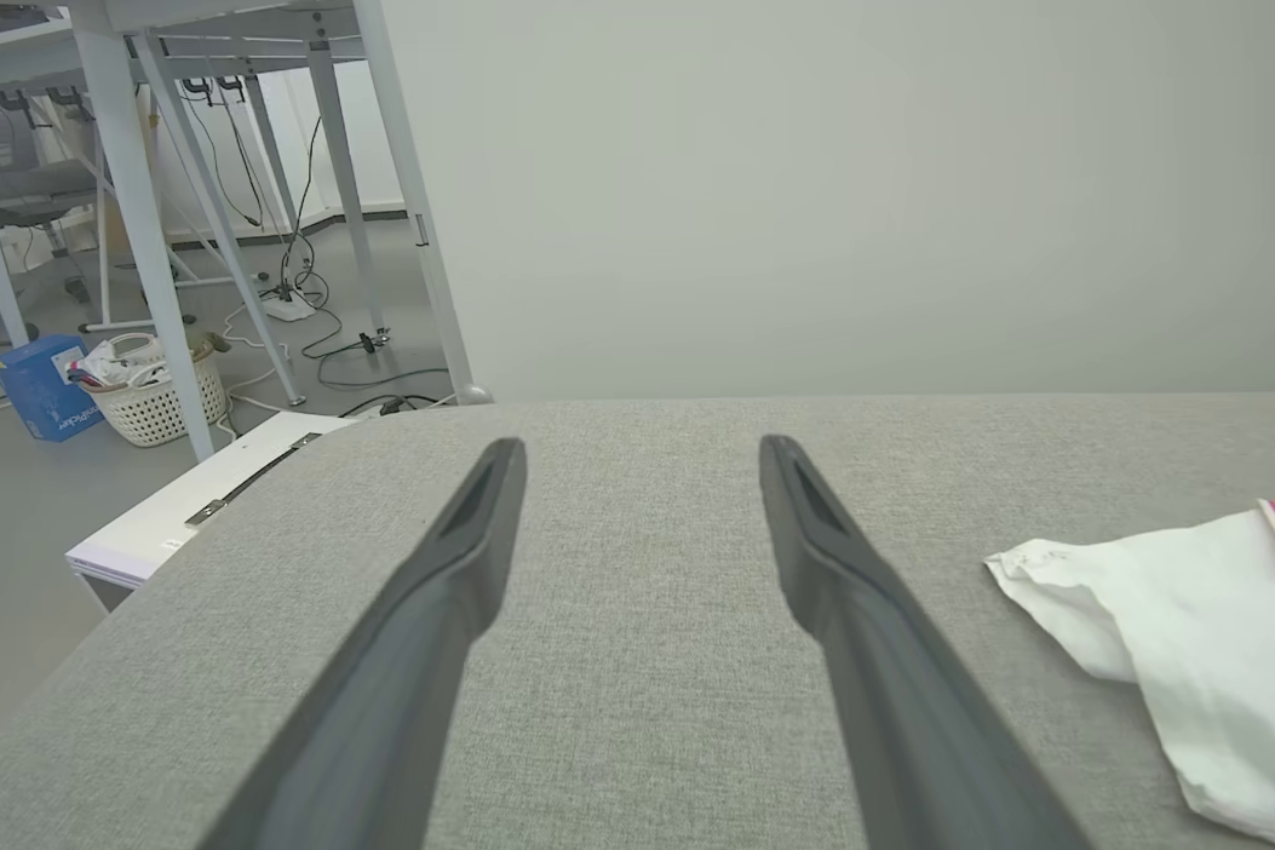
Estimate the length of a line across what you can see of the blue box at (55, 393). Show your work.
Actual size ≈ 20.6 cm
Opposite edges: (31, 343), (75, 433)
Size in pixels = √((75 - 31)² + (433 - 343)²) = 100 px
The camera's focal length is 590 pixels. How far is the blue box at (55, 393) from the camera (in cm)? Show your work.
Distance from the camera = focal length × actual size / size in pixels = 590 × 20.6 / 100 = 121.5 cm
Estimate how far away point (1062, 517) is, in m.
0.277
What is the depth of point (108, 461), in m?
1.171
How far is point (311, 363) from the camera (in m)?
1.521
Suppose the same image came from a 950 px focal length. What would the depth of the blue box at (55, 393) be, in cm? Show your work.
Distance from the camera = focal length × actual size / size in pixels = 950 × 20.6 / 100 = 195.7 cm
